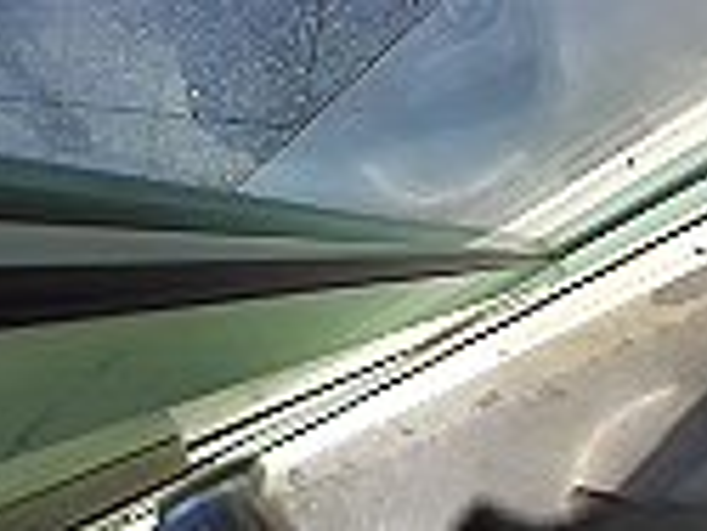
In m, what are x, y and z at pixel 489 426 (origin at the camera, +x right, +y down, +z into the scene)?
(0.256, 0.306, 0.971)

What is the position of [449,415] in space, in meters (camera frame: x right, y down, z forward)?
(0.188, 0.295, 1.007)

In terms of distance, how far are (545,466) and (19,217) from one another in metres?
0.976

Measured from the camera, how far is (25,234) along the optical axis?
0.142 meters

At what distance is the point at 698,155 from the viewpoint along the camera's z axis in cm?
72.6

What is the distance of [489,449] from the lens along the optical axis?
97.2 centimetres

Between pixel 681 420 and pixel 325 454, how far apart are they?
2.269 feet

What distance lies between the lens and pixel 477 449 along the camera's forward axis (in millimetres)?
983

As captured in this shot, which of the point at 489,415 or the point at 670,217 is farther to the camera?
the point at 489,415

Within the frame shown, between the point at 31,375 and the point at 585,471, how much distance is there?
3.150ft

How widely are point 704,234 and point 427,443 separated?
61.1cm

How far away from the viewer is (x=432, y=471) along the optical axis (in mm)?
1027

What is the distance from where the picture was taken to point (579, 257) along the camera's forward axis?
0.811 meters

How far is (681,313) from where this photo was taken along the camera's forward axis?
32.39 inches

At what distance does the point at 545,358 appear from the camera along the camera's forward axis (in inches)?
36.25

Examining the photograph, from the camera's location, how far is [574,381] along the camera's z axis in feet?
2.954

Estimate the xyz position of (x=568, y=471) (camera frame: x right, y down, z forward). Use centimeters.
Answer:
(38.0, 36.7, 91.3)

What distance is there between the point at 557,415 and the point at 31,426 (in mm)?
900

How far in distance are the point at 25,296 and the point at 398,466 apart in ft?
3.377

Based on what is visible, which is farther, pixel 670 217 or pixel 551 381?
pixel 551 381
